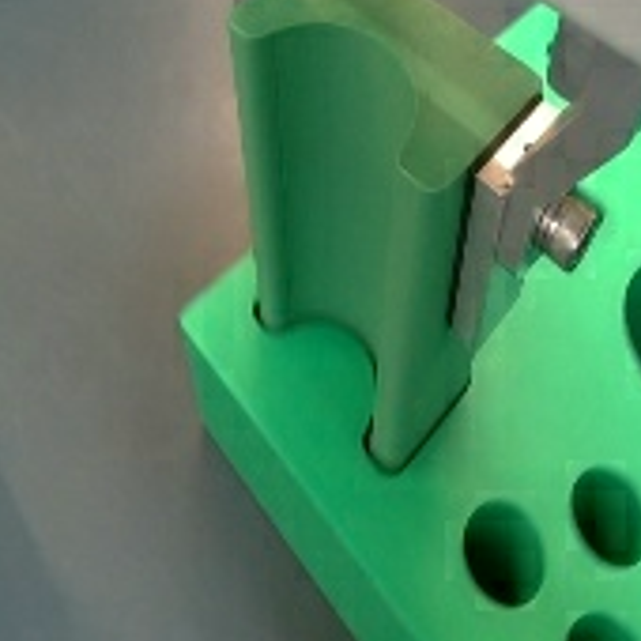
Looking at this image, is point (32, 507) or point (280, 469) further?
point (32, 507)

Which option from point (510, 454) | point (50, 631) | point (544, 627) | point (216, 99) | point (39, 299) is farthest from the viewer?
point (216, 99)

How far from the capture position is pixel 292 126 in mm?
140

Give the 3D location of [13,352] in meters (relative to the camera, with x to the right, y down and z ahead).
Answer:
(-0.119, 0.009, 0.232)

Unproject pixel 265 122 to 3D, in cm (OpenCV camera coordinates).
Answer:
(-1.2, -3.4, 13.7)

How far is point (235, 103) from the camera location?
30.3cm

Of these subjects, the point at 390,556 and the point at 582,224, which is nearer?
the point at 582,224

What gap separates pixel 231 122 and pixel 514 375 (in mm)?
182

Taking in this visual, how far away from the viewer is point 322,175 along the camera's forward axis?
145 millimetres

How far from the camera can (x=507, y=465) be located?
0.16 metres

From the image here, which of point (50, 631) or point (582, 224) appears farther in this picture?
point (50, 631)

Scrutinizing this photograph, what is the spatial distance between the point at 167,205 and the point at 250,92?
0.483 feet

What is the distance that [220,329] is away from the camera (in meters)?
0.18

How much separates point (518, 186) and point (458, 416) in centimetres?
7.4

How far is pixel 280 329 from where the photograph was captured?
6.98 inches

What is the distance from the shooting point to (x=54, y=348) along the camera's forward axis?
0.763 feet

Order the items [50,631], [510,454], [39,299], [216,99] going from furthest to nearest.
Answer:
[216,99] → [39,299] → [50,631] → [510,454]

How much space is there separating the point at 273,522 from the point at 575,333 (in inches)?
4.25

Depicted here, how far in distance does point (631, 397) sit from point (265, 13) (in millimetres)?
130

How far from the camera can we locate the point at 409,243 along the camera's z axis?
10.9 centimetres

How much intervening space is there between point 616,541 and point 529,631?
0.05 m

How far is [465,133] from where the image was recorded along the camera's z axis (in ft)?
0.34

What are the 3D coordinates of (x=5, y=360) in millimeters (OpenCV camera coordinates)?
(-121, 12, 230)
